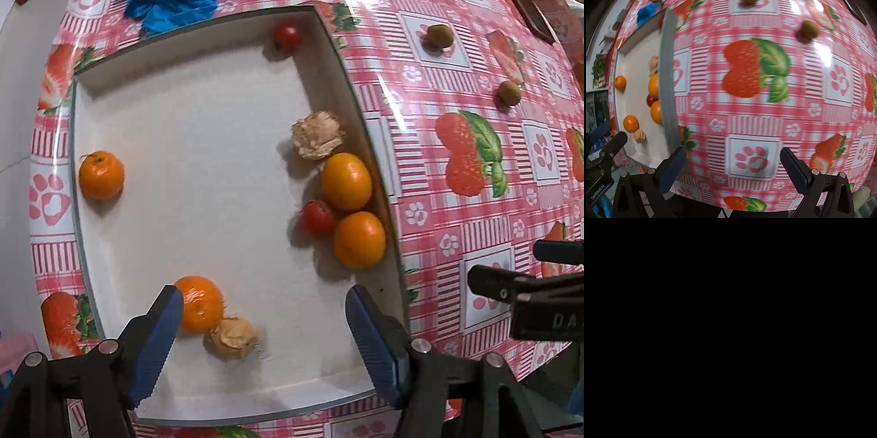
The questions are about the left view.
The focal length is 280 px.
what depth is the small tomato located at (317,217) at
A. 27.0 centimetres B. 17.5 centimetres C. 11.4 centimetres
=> B. 17.5 centimetres
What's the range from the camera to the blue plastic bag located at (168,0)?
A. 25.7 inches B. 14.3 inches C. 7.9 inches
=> C. 7.9 inches
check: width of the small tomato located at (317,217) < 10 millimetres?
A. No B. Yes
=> A. No
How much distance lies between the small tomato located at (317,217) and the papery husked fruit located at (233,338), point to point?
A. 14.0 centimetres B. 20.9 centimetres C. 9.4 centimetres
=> C. 9.4 centimetres
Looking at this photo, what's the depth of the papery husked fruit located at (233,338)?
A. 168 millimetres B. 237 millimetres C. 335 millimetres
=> A. 168 millimetres
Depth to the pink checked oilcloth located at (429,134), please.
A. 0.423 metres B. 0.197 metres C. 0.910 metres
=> B. 0.197 metres
